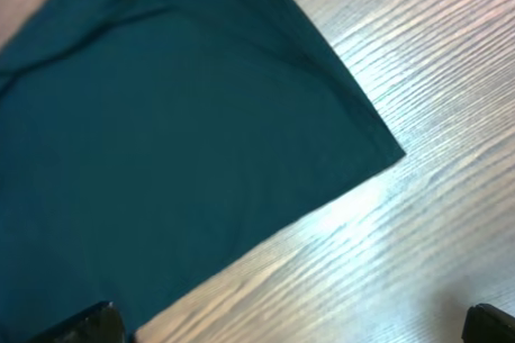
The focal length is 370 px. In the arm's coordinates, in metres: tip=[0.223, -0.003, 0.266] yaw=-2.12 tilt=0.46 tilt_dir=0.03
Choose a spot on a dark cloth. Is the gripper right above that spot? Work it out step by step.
Dark cloth: pixel (164, 123)
Where the gripper would land: (367, 209)
Offset right in the image ≈ -0.238 m
Offset up in the image ≈ 0.094 m
Image right, in the arm's axes = (cos(yaw), sin(yaw)) = (cos(-2.12), sin(-2.12)) = (-0.522, -0.853)
Image up, in the arm's axes = (-sin(yaw), cos(yaw)) = (0.853, -0.522)
Move = offset right × image right + offset up × image up = -0.238 × (-0.522, -0.853) + 0.094 × (0.853, -0.522) = (0.204, 0.154) m
Target = tip + move = (0.223, -0.003) + (0.204, 0.154) = (0.427, 0.151) m
Distance to move = √(0.204² + 0.154²) = 0.256 m
Lined up (within 0.02 m)? 0.256 ≥ 0.02, so no
